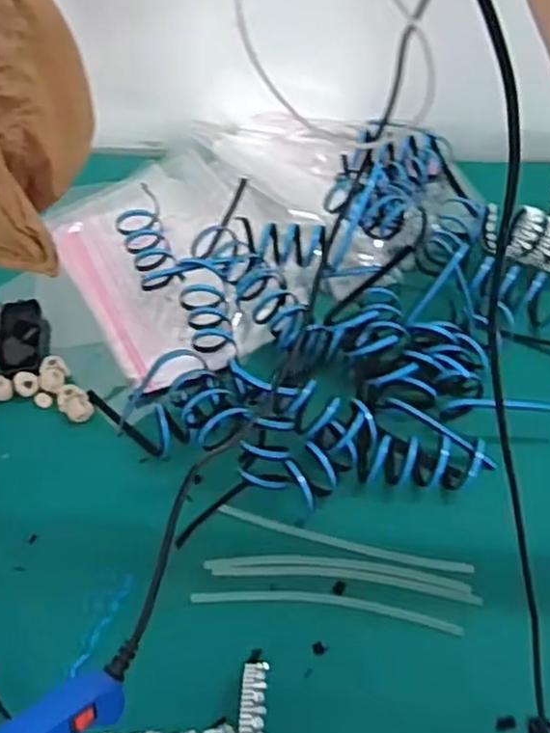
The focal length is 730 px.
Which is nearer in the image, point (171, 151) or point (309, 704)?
point (309, 704)

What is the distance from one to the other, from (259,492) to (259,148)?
529 millimetres

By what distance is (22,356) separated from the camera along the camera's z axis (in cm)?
86.8

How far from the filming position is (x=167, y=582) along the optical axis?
2.304 ft

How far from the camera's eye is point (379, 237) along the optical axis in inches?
36.06

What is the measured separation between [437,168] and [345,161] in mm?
128

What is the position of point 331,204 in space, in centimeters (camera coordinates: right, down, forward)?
(7.2, -20.6, 95.0)

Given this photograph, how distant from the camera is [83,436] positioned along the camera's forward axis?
0.829 meters

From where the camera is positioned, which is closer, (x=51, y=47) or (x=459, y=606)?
(x=51, y=47)

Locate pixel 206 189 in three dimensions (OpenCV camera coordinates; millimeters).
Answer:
(-95, -242, 1012)

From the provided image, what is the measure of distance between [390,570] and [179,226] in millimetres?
514

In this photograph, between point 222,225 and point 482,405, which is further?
point 222,225

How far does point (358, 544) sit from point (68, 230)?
577mm

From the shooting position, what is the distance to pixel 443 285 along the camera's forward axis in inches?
34.27

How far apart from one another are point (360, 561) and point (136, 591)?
0.747 feet

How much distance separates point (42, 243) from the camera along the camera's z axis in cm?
62.8

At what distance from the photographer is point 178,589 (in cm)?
70.0

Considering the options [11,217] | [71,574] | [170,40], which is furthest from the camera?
[170,40]

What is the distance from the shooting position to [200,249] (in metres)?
0.938

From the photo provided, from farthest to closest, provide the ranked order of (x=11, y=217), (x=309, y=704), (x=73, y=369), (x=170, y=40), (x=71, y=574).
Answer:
1. (x=170, y=40)
2. (x=73, y=369)
3. (x=71, y=574)
4. (x=309, y=704)
5. (x=11, y=217)

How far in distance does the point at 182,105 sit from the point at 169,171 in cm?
11.3

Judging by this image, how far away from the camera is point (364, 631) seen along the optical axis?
690 mm

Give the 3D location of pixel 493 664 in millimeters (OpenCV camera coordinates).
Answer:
(200, 273, 663)
